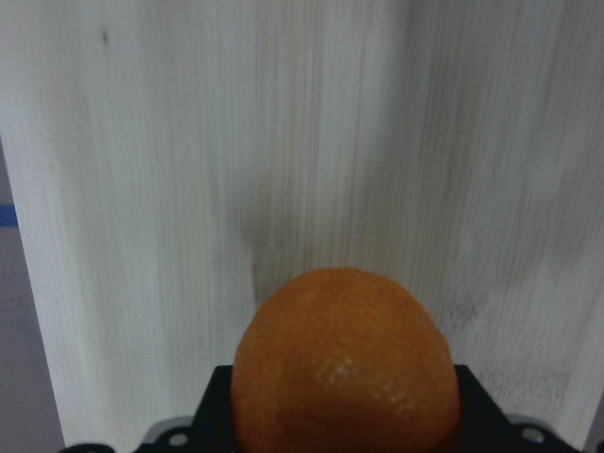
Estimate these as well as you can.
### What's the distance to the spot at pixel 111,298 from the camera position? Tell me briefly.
16.9cm.

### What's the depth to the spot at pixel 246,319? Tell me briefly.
About 17.2cm.

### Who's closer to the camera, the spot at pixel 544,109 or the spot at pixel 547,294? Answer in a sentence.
That's the spot at pixel 544,109.

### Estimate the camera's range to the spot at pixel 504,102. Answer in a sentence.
The depth is 14.1cm.

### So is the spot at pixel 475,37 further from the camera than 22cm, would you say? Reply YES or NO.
NO

